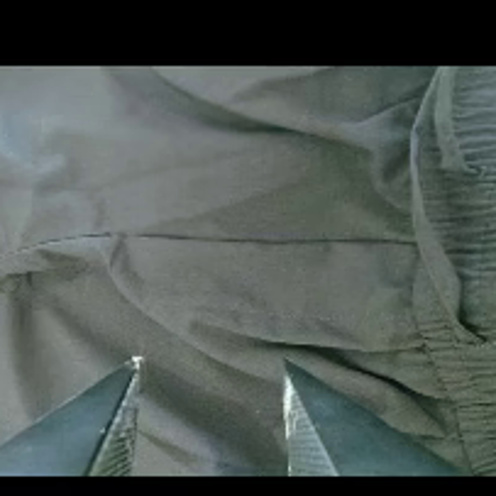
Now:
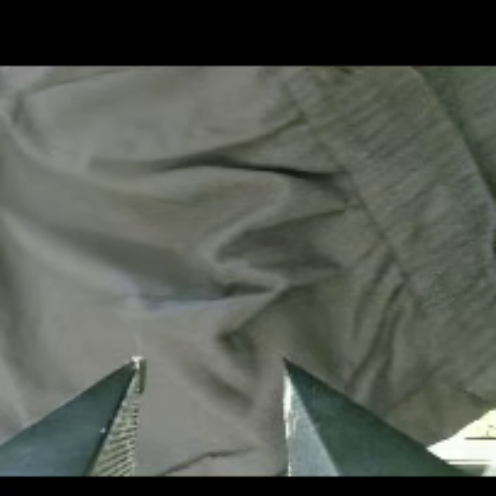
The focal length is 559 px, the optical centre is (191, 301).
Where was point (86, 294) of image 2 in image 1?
hidden
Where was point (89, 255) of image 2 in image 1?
hidden
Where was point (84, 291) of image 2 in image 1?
hidden
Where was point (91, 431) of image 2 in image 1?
on the gripper
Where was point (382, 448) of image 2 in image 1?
on the gripper
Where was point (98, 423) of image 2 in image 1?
on the gripper
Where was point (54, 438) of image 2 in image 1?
on the gripper
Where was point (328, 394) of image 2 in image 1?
on the gripper
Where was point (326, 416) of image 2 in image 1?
on the gripper
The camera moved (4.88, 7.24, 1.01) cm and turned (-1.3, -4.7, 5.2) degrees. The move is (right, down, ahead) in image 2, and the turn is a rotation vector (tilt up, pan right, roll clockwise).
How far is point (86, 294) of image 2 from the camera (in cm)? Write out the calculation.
In image 1: hidden, so can't triangulate
Depth by eye ≈ 32.8 cm
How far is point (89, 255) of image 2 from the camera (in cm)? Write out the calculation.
In image 1: hidden, so can't triangulate
Depth by eye ≈ 32.1 cm
